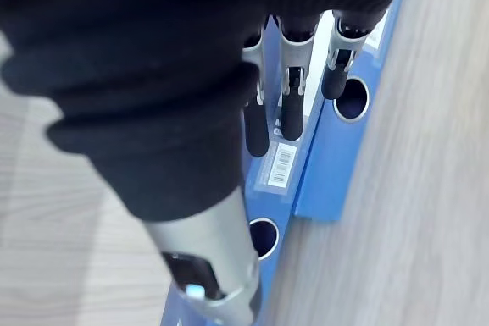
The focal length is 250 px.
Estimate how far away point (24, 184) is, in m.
0.246
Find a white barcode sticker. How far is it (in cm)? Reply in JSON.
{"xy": [280, 166], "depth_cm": 16.5}
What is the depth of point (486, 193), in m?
0.122
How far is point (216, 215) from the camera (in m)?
0.061
